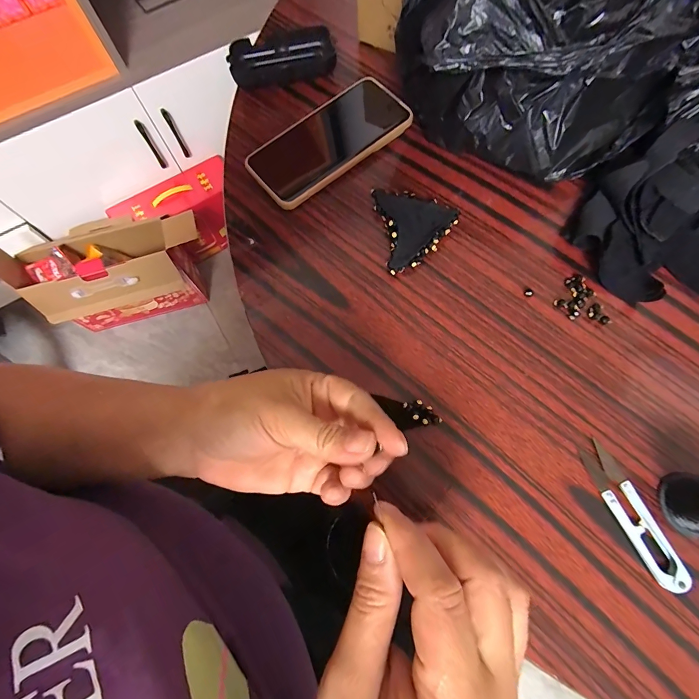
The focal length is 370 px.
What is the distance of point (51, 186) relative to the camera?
903mm

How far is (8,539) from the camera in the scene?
0.506 feet

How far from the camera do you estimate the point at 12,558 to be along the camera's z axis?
149 millimetres

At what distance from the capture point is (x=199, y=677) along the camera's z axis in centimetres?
17.2

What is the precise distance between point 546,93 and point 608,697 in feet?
1.381

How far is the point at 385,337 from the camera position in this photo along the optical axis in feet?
1.038

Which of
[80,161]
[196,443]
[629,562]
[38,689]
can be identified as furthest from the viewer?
[80,161]

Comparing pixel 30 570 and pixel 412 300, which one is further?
pixel 412 300

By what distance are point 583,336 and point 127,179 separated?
111.1cm

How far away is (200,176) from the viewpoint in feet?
3.399

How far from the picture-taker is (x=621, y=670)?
24.1 cm

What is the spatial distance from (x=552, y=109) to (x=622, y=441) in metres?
0.263

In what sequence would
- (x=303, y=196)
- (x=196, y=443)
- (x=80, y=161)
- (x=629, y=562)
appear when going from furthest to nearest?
1. (x=80, y=161)
2. (x=303, y=196)
3. (x=629, y=562)
4. (x=196, y=443)

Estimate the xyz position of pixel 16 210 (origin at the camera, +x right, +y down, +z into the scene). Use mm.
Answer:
(-802, -335, 901)

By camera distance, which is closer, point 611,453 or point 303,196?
point 611,453

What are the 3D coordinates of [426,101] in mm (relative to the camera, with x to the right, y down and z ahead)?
(67, -216, 326)

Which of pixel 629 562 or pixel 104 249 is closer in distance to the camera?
pixel 629 562

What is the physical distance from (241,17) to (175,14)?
16.4cm

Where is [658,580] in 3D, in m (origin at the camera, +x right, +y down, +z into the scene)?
(0.207, 0.154, 0.250)

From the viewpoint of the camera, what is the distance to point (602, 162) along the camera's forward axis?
1.087 feet

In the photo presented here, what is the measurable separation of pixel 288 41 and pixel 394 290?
301 mm

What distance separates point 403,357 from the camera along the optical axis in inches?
12.17

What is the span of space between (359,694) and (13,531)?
0.513 feet
